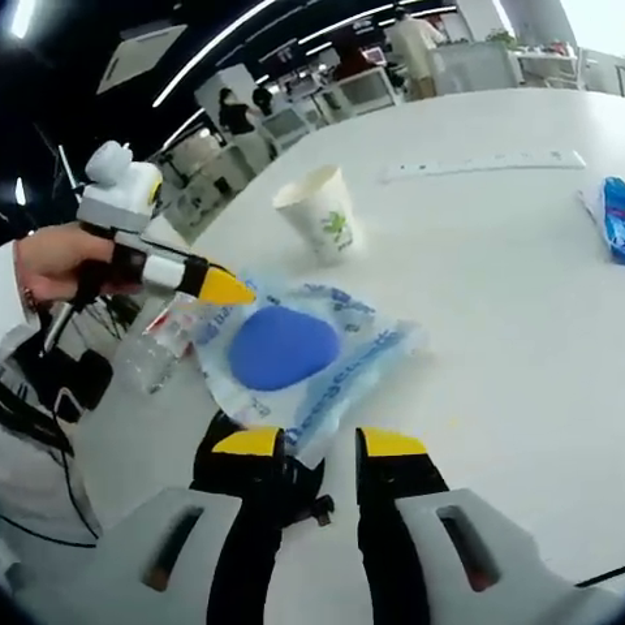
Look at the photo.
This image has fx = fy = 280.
1. Would turning the camera to the left make the long white power strip drift toward the edge of the frame?
yes
2. Is there more horizontal room between the long white power strip and the left edge of the photo than between it and the right edge?
yes
